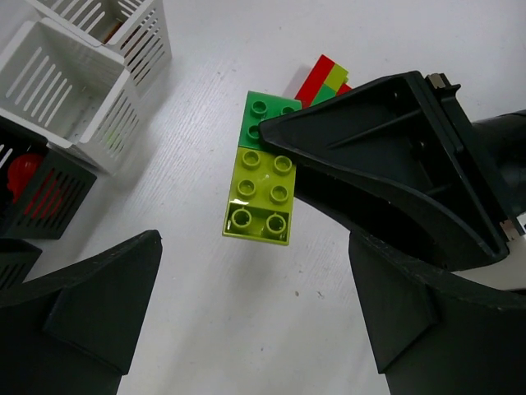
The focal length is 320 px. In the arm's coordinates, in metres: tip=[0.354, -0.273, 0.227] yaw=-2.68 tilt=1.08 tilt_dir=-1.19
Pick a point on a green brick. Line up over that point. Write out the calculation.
Green brick: at (258, 216)
Spot straight below the gripper: (252, 237)
Gap right in the picture ≈ 0.004 m
Gap up in the picture ≈ 0.009 m
Picture right, in the arm's axes = (cos(yaw), sin(yaw)) = (cos(-2.68), sin(-2.68)) = (-0.895, -0.445)
Picture up, in the arm's axes = (-sin(yaw), cos(yaw)) = (0.445, -0.895)
Move = gap right * picture right + gap up * picture up = 0.004 * (-0.895, -0.445) + 0.009 * (0.445, -0.895) = (0.000, -0.010) m
Goal = tip + move = (0.354, -0.273) + (0.000, -0.010) = (0.354, -0.283) m
Length of the move = sqrt(0.000^2 + (-0.010)^2) = 0.010 m
Already lined up (within 0.02 m)? 0.010 < 0.02, so yes
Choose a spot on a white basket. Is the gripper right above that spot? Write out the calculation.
White basket: at (68, 90)
Spot straight below the gripper: (252, 237)
Gap right in the picture ≈ -0.168 m
Gap up in the picture ≈ 0.159 m
Picture right, in the arm's axes = (cos(yaw), sin(yaw)) = (cos(-2.68), sin(-2.68)) = (-0.895, -0.445)
Picture up, in the arm's axes = (-sin(yaw), cos(yaw)) = (0.445, -0.895)
Move = gap right * picture right + gap up * picture up = -0.168 * (-0.895, -0.445) + 0.159 * (0.445, -0.895) = (0.221, -0.068) m
Goal = tip + move = (0.354, -0.273) + (0.221, -0.068) = (0.575, -0.341) m
Length of the move = sqrt(0.221^2 + (-0.068)^2) = 0.231 m
Lined up (within 0.02 m)? 0.231 >= 0.02, so no
